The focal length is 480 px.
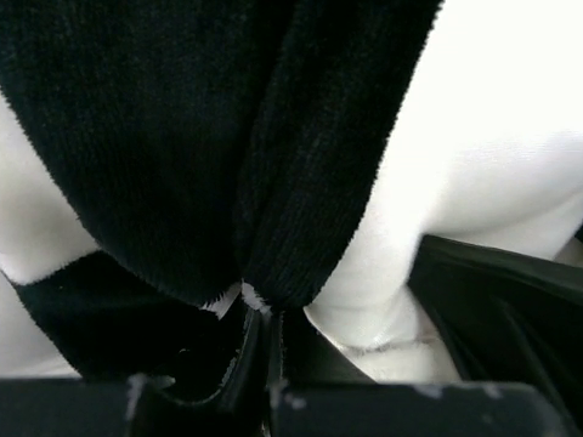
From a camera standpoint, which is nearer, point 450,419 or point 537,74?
point 450,419

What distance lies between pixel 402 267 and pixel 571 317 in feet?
0.165

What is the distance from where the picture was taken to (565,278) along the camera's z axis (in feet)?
0.382

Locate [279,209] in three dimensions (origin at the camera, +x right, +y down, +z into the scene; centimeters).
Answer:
(-0.3, -0.2, 12.4)

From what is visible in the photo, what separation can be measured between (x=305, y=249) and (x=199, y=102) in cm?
4.6

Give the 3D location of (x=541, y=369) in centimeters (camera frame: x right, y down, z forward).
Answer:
(6.4, 3.9, 12.1)

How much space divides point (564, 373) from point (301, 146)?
3.42 inches

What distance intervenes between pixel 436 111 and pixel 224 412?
3.98 inches

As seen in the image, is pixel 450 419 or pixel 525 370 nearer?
pixel 450 419

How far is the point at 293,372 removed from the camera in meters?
0.079

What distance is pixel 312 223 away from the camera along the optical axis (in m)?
0.124

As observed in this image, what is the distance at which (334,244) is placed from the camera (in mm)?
129

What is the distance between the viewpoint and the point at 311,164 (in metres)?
0.122

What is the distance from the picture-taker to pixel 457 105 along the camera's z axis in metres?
0.131

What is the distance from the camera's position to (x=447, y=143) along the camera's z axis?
13.6cm

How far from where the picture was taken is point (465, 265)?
13.7 centimetres

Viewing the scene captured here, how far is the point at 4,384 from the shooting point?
1.32 inches

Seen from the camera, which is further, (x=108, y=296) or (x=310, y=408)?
(x=108, y=296)

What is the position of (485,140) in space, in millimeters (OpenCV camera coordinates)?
(55, -22, 136)

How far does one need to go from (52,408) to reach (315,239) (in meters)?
0.097

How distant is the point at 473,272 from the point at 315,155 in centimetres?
5.7
